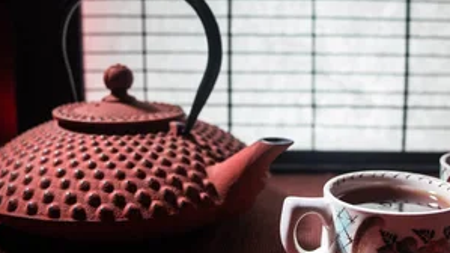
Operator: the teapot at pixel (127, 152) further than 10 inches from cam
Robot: yes
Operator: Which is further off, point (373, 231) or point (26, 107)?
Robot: point (26, 107)
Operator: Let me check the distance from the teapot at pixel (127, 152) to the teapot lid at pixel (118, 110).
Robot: 1.5 inches
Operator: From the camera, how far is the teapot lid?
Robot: 15.6 inches
